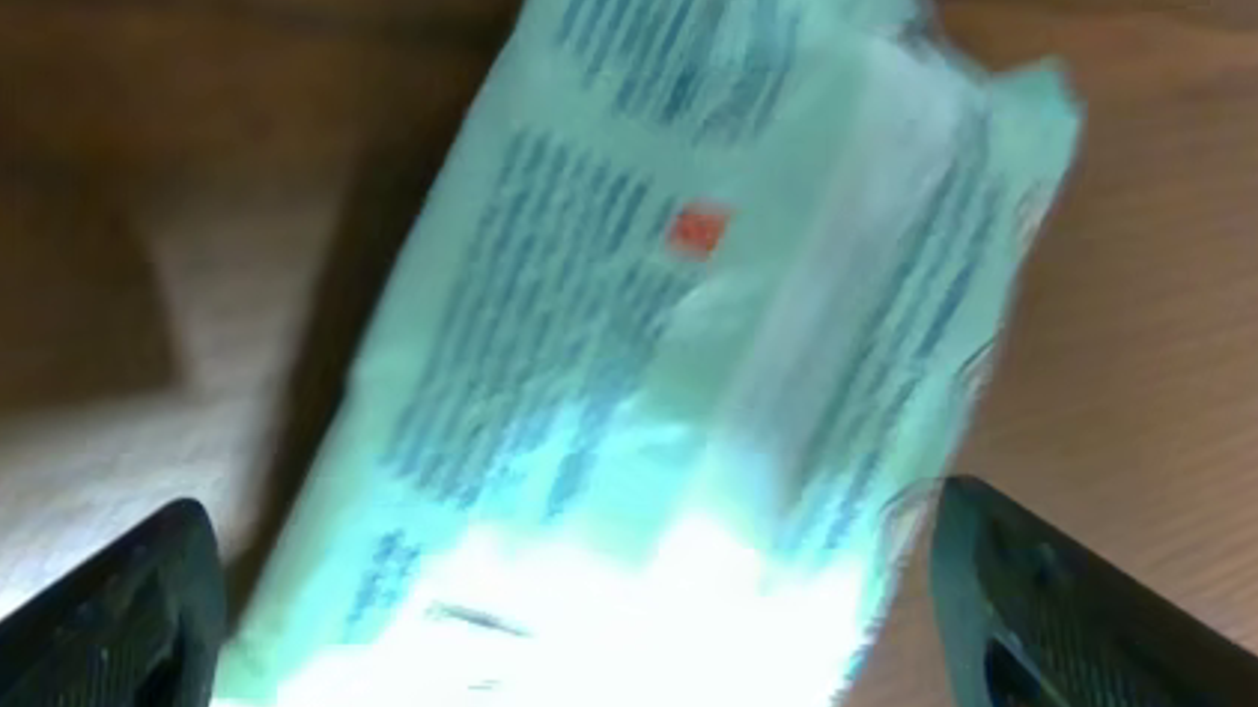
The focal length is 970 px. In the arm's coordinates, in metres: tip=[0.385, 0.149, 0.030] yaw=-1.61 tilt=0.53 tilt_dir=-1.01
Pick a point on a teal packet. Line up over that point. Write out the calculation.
Teal packet: pixel (672, 365)
Going straight down, the gripper lands at: (504, 526)
Offset right in the picture ≈ 0.018 m
Offset up in the picture ≈ 0.017 m
Picture right, in the arm's axes = (cos(yaw), sin(yaw)) = (cos(-1.61), sin(-1.61)) = (-0.039, -0.999)
Picture up, in the arm's axes = (-sin(yaw), cos(yaw)) = (0.999, -0.039)
Move = offset right × picture right + offset up × picture up = 0.018 × (-0.039, -0.999) + 0.017 × (0.999, -0.039) = (0.016, -0.019) m
Target = tip + move = (0.385, 0.149) + (0.016, -0.019) = (0.401, 0.130) m
Distance to move = √(0.016² + (-0.019)²) = 0.025 m
Lined up before moving (within 0.02 m)? 0.025 ≥ 0.02, so no
